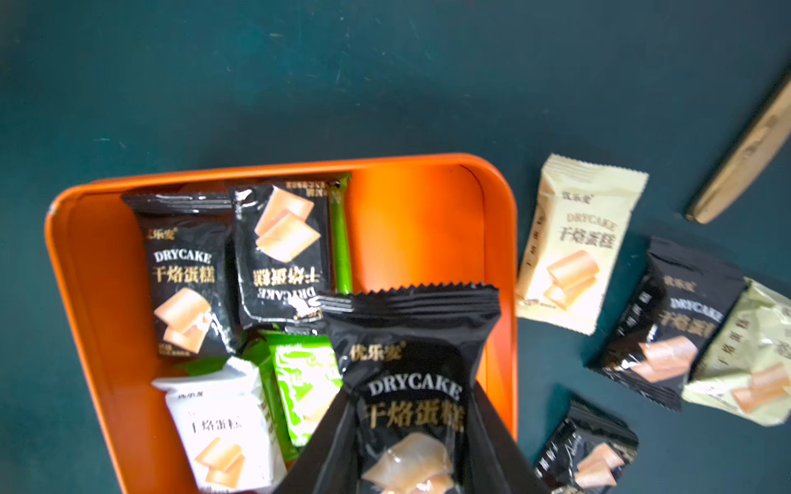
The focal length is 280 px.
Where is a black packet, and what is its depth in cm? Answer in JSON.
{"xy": [690, 287], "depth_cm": 14.8}
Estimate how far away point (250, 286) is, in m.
0.138
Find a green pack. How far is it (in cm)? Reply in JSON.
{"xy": [306, 364], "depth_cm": 16.3}
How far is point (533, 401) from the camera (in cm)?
18.6
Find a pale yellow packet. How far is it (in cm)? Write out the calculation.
Pixel: (589, 194)
Opposite edges: (530, 231), (617, 254)
Apparent span = √((617 − 530)² + (254 − 231)²) = 90 px
Actual span ≈ 4.8 cm
Distance = focal length × actual span ÷ apparent span = 280 × 4.8 ÷ 90 = 14.9 cm
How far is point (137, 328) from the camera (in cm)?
13.8
